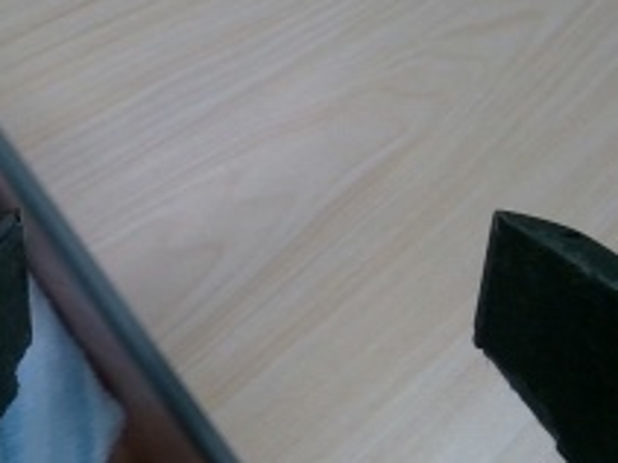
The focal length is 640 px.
The photo places pixel x=60, y=309 at a depth of 16.9cm.
Looking at pixel x=429, y=118 and pixel x=133, y=153, what sits nearer the lens is pixel x=133, y=153.
Pixel x=326, y=326 appears at a camera distance of 26.3cm.
Relative to the camera, pixel x=83, y=291 sits at a depth of 15.1cm.
The camera sees pixel x=596, y=224 at a depth of 32.9cm.
Judging by eye, pixel x=590, y=391 is 8.4cm from the camera.
Between pixel x=590, y=391 and pixel x=326, y=326, the distance is 18.2cm.
